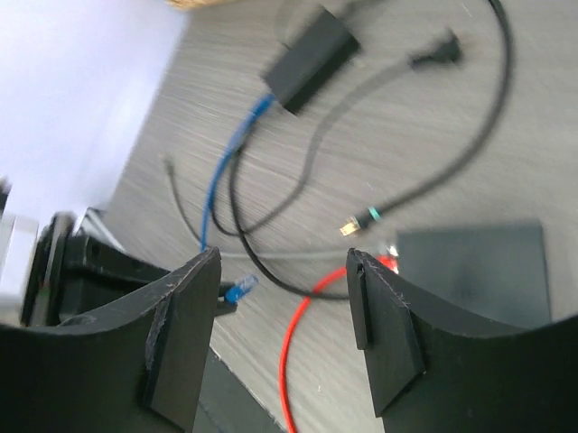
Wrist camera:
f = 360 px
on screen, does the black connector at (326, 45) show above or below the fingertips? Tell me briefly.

In the image, the black connector at (326, 45) is above the fingertips.

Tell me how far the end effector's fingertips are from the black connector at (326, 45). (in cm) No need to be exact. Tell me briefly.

Roughly 30cm.

